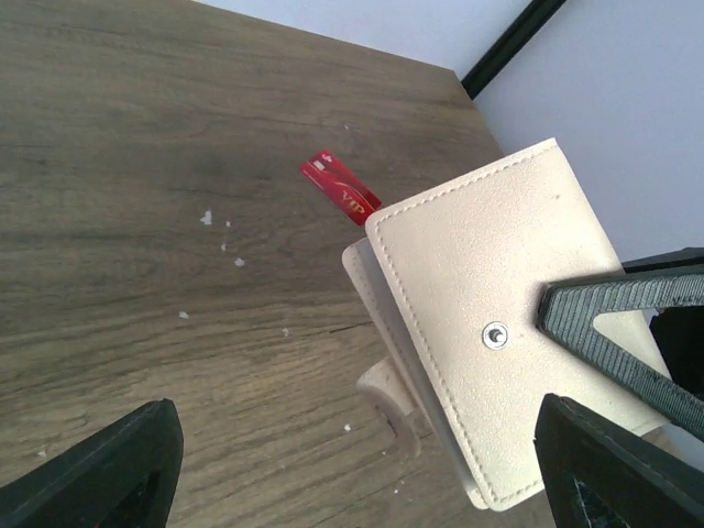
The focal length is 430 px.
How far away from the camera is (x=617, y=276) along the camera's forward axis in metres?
0.138

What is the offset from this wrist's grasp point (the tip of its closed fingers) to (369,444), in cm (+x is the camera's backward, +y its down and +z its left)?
(-22.8, 9.8, -0.9)

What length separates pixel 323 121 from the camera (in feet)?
1.596

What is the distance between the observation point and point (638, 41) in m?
0.574

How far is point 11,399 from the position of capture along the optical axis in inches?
9.01

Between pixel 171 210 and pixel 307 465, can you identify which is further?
pixel 171 210

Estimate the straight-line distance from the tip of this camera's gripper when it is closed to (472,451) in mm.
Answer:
61

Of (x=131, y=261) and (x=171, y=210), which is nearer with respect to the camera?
(x=131, y=261)

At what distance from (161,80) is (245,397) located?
0.297m

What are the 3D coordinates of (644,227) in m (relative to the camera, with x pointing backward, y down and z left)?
(-0.585, -0.056, -0.394)

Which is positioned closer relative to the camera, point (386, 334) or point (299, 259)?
point (386, 334)

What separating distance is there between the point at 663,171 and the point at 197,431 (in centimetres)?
62.8

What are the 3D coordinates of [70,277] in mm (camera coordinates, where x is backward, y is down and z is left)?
(-273, 6, 183)

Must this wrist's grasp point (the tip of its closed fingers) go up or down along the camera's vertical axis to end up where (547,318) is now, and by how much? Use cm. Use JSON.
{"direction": "up", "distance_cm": 1.9}

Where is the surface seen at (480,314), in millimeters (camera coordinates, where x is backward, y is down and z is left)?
(-139, 15, -40)

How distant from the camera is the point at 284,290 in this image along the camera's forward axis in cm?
35.2

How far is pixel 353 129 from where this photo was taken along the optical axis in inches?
20.01

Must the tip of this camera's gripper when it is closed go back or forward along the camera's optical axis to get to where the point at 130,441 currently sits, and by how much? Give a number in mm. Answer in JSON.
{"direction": "back", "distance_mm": 19}

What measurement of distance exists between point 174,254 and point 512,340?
25.9 cm

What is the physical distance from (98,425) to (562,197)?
0.263 meters

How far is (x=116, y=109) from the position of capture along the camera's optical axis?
353mm

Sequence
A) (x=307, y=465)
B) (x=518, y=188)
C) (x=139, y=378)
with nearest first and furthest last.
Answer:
(x=518, y=188)
(x=139, y=378)
(x=307, y=465)

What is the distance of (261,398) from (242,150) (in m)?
0.230

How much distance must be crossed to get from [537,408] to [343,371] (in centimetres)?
21.9

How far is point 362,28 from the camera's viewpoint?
598 mm

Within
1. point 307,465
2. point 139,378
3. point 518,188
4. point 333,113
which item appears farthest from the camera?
point 333,113

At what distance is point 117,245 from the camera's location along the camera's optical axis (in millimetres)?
298
